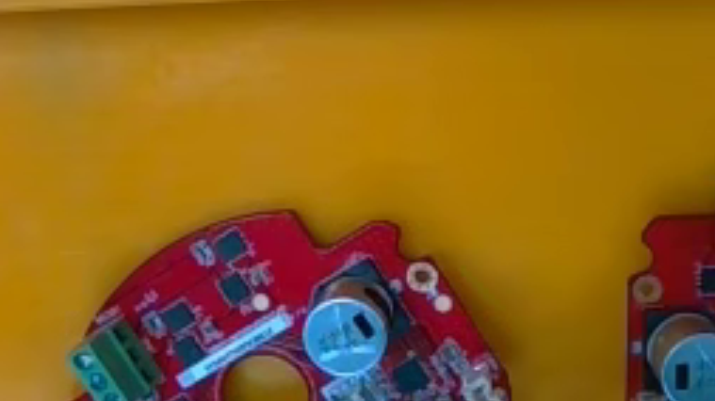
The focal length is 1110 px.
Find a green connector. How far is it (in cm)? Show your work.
Pixel: (114, 368)
Endpoints: (85, 387), (145, 351)
Apparent size = √((145 - 85)² + (387 - 351)²) = 70 px
True size ≈ 1.4 cm
Depth = focal length · true size / apparent size = 1110 · 1.4 / 70 = 22.2 cm
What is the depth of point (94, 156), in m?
0.223
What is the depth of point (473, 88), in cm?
21.8
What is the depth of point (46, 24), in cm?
21.4
